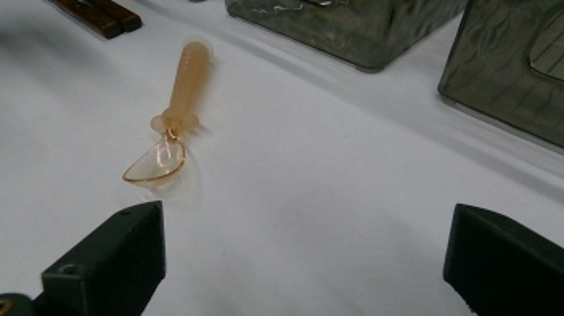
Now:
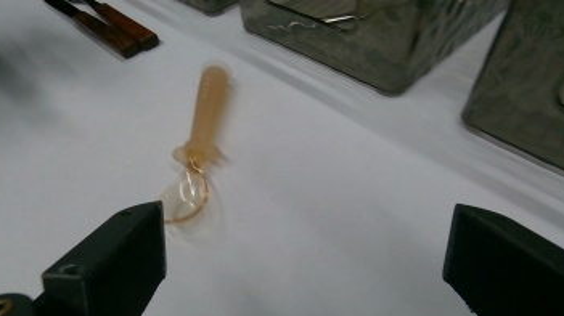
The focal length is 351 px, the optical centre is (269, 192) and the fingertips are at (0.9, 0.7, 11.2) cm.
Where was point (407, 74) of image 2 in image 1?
[386, 51]
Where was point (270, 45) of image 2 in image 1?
[253, 27]
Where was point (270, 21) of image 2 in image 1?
[254, 5]
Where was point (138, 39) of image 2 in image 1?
[121, 20]
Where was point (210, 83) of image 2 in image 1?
[190, 56]
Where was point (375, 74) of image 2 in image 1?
[355, 52]
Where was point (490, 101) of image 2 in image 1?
[465, 71]
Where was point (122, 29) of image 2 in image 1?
[105, 10]
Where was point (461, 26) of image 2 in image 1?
[438, 8]
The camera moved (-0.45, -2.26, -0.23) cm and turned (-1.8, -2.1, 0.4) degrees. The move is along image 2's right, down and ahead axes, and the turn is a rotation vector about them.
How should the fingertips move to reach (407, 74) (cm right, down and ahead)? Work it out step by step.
In image 1: (386, 51)
Lens distortion: small
Corrected for the turn = (386, 51) rotated by (1.8, 2.1, -0.4) degrees = (401, 35)
Shift in y = 35 - 74 = -39 px
Pixels from centre = 35 - 192 = -157 px
Depth = (focal length * move down - pixels from centre * move ahead) / shift = (351 * (-2.26) - (-157) * (-0.23)) / (-39) = (-793.26 - 36.11) / (-39) = -829.37 / (-39) = 21.3 cm
Right of the camera = (x - centre x) * depth / focal length = (407 - 269) * 21.3 / 351 = 8.4 cm
Down from the camera = (y - centre y) * depth / focal length = (74 - 192) * 21.3 / 351 = -7.2 cm
Offset = (right, down, depth) - fingertips = (8.4, -7.2, 21.3) - (0.9, 0.7, 11.2) = (7.5, -7.9, 10.1) cm
Would closing now pinch that exact spot? no
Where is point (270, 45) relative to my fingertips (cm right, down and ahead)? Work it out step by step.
In image 1: (253, 27)
Lens distortion: small
Corrected for the turn = (253, 27) rotated by (1.8, 2.1, -0.4) degrees = (265, 14)
Shift in y = 14 - 45 = -31 px
Pixels from centre = 14 - 192 = -178 px
Depth = (focal length * move down - pixels from centre * move ahead) / shift = (351 * (-2.26) - (-178) * (-0.23)) / (-31) = (-793.26 - 40.94) / (-31) = -834.2 / (-31) = 26.9 cm
Right of the camera = (x - centre x) * depth / focal length = (270 - 269) * 26.9 / 351 = 0.1 cm
Down from the camera = (y - centre y) * depth / focal length = (45 - 192) * 26.9 / 351 = -11.3 cm
Offset = (right, down, depth) - fingertips = (0.1, -11.3, 26.9) - (0.9, 0.7, 11.2) = (-0.8, -12.0, 15.7) cm
Would closing now pinch that exact spot? no
